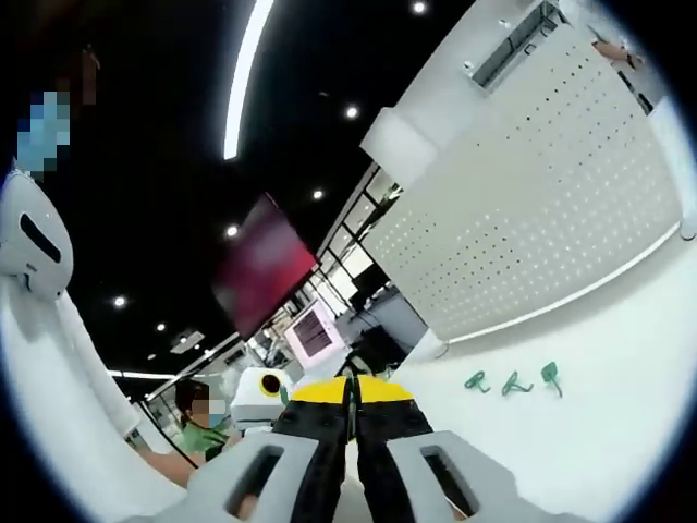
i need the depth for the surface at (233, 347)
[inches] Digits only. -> 220.1
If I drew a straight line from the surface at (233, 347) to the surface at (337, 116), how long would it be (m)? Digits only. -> 6.048
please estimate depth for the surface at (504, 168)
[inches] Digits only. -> 11.3
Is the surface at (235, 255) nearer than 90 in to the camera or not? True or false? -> true
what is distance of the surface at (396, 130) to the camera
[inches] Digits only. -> 96.8
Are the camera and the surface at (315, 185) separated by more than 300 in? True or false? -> false
